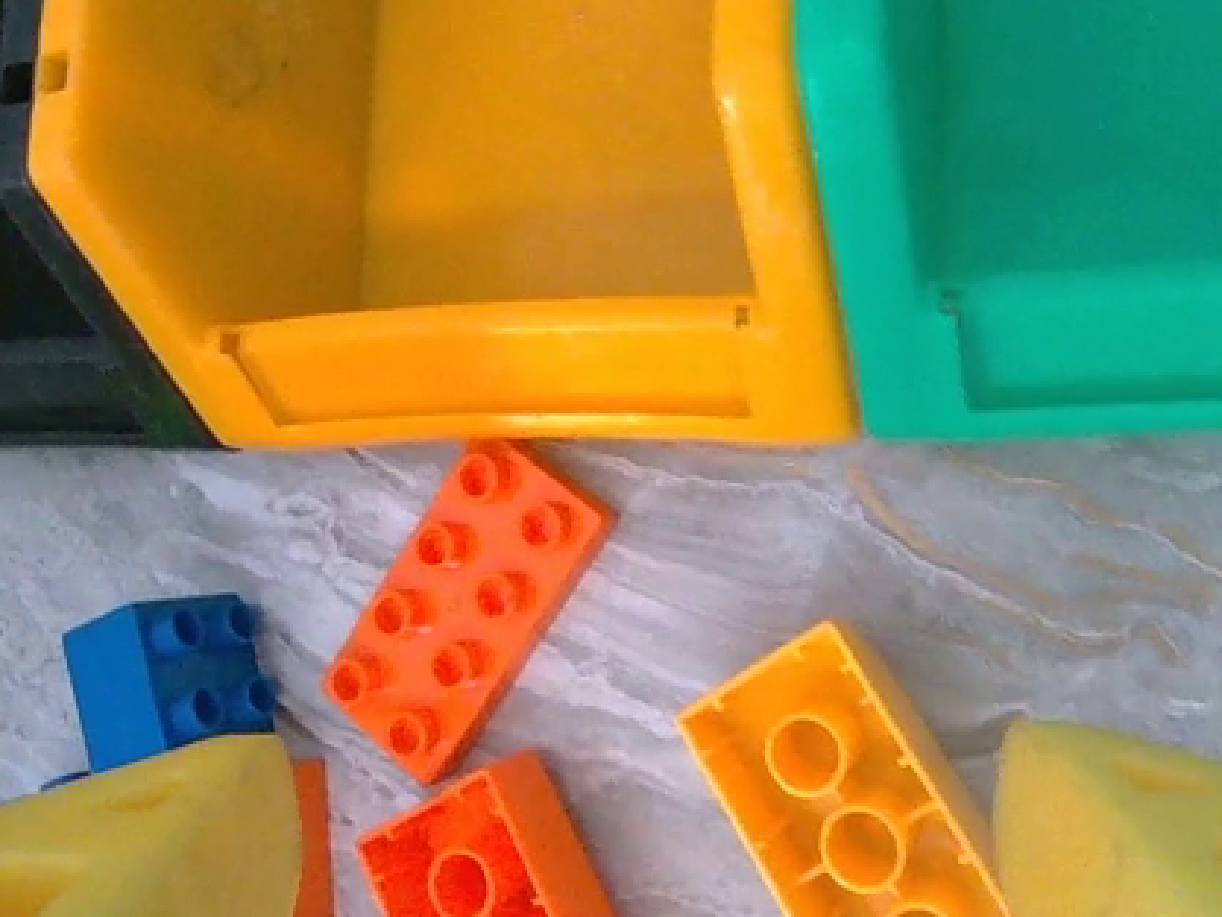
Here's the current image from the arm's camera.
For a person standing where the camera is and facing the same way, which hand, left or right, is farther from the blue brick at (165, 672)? Right
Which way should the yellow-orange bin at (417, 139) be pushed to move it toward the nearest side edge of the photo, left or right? Left
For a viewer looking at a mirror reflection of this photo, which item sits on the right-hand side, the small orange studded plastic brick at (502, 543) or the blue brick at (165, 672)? The blue brick
